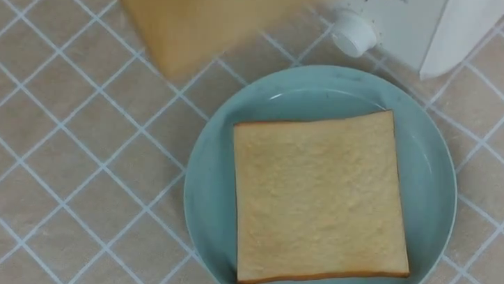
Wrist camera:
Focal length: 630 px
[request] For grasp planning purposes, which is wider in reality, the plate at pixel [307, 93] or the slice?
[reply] the plate
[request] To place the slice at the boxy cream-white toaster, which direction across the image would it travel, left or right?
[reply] right
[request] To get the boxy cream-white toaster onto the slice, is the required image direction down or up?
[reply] down
